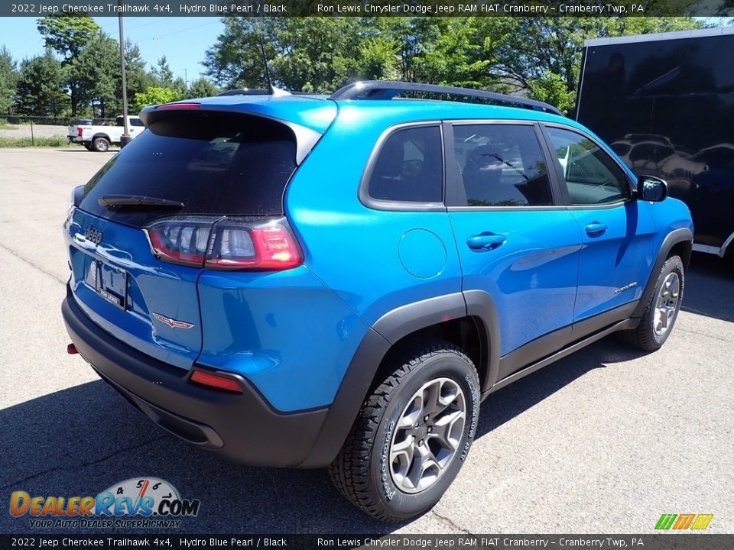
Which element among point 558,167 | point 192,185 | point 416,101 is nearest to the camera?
point 192,185

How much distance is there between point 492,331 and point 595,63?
21.3 feet

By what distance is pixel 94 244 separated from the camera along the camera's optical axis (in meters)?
2.43

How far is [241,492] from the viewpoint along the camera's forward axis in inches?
104

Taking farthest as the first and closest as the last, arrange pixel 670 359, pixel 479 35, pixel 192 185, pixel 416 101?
pixel 479 35, pixel 670 359, pixel 416 101, pixel 192 185

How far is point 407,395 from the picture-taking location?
2.30 m

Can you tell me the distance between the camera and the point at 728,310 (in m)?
5.74

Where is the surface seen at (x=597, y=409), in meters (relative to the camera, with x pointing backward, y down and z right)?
(-3.53, 0.84, 1.44)

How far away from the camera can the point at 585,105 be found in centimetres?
798

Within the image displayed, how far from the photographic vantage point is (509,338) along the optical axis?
112 inches

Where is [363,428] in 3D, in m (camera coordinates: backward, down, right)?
(-2.21, 0.60, -0.01)

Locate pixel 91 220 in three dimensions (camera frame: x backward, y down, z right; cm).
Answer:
(-250, -24, -122)

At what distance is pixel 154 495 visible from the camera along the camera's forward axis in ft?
8.52

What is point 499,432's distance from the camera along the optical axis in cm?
322

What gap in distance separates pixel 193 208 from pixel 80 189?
1.29m

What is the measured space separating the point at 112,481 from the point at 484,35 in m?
24.8

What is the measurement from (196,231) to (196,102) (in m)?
0.80

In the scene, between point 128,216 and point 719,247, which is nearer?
point 128,216

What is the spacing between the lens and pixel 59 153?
2734cm

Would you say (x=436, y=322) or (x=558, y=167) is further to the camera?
(x=558, y=167)

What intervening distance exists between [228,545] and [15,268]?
5297 millimetres

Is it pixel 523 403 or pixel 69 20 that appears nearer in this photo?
pixel 523 403

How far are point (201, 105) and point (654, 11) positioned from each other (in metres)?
23.0
